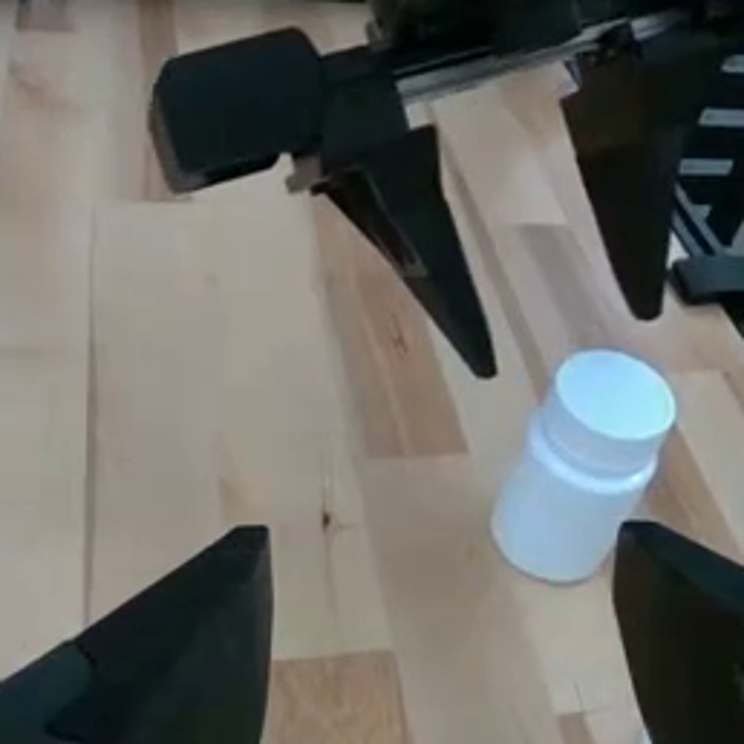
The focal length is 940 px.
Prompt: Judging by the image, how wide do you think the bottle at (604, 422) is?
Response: 3.6cm

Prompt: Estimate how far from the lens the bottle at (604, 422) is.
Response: 25.9cm

